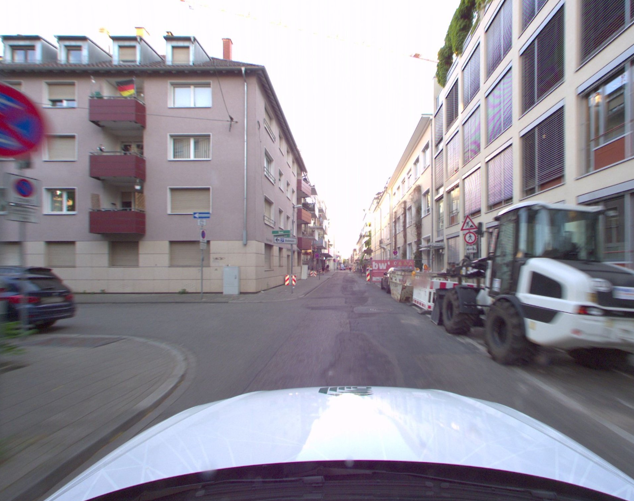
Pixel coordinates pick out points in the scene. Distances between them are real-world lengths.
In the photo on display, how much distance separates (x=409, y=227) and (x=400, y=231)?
17.5 ft

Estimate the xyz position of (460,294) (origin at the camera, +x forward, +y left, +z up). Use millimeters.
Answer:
(6561, -3048, -923)

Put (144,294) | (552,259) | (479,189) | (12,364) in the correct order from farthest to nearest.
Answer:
1. (144,294)
2. (479,189)
3. (12,364)
4. (552,259)

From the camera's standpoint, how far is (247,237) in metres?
17.2

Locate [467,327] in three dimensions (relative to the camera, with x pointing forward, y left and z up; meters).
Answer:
(6.61, -3.25, -1.63)

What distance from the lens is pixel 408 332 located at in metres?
6.85

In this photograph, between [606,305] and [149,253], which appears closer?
[606,305]

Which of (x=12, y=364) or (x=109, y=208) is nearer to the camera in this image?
(x=12, y=364)

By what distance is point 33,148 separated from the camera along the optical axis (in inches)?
116

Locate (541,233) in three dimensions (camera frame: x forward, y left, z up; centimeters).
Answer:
(463, -340, 25)

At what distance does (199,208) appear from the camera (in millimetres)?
17730

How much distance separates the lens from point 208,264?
17.5 metres

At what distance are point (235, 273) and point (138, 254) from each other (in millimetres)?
5473

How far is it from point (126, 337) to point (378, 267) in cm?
2053

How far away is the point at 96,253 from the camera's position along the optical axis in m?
17.8

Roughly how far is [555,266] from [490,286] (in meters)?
1.63

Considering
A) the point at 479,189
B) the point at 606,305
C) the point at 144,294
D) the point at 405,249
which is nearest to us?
the point at 606,305

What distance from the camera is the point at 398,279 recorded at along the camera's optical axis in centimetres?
1292

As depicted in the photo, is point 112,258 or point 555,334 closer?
point 555,334

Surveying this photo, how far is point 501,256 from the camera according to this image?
17.3ft

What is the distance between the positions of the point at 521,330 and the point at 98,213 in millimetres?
18848

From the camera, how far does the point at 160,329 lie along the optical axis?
27.4ft

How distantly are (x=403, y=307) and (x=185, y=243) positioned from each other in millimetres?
12100
